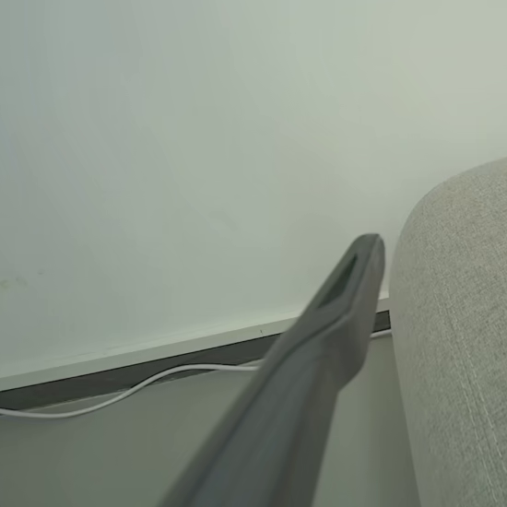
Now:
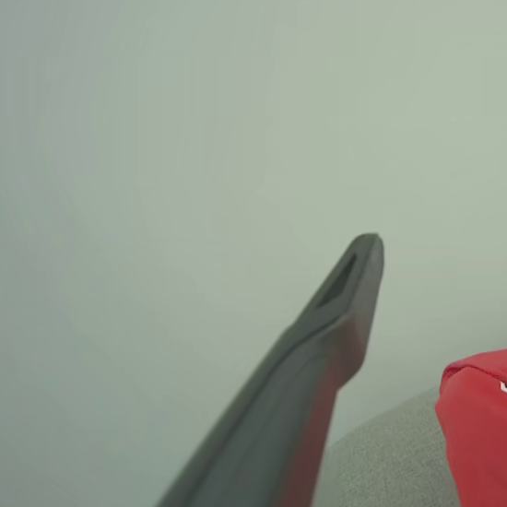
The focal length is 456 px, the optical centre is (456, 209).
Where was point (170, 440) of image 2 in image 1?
[329, 217]
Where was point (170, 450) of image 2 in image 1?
[329, 227]
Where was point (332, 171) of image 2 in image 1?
out of view
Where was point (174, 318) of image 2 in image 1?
[348, 89]
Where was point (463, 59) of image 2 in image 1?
out of view
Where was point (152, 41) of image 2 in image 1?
out of view
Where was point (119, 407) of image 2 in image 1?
[288, 177]
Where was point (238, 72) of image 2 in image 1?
out of view
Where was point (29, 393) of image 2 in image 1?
[210, 151]
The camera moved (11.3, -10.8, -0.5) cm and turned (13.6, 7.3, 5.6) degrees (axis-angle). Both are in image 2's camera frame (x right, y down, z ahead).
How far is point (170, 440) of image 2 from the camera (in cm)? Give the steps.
Match in image 1: (329, 217)
Lens distortion: too large to triangulate
Depth by eye ~ 49.9 cm
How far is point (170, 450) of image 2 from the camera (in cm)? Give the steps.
Match in image 1: (329, 227)
Lens distortion: too large to triangulate
Depth by eye ~ 50.4 cm
